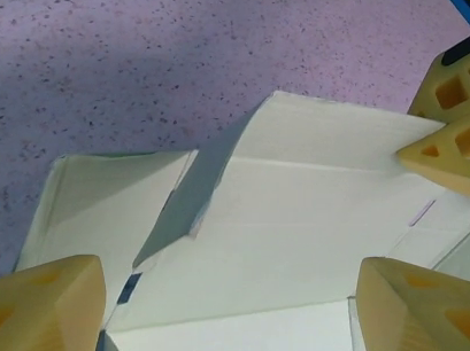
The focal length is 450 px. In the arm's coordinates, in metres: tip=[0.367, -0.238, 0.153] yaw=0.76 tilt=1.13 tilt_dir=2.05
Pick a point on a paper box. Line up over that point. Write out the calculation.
Paper box: at (232, 242)
Going straight down, the gripper lands at: (67, 343)
Gap right in the picture ~ 0.042 m
Gap up in the picture ~ 0.034 m
Picture right, in the arm's axes = (cos(yaw), sin(yaw)) = (cos(0.76), sin(0.76)) = (0.725, 0.689)
Picture up, in the arm's axes = (-sin(yaw), cos(yaw)) = (-0.689, 0.725)
Move = gap right * picture right + gap up * picture up = 0.042 * (0.725, 0.689) + 0.034 * (-0.689, 0.725) = (0.007, 0.054) m
Goal = tip + move = (0.367, -0.238) + (0.007, 0.054) = (0.374, -0.184) m
Length of the move = sqrt(0.007**2 + 0.054**2) = 0.054 m
Already lined up (within 0.02 m)? 0.054 >= 0.02, so no
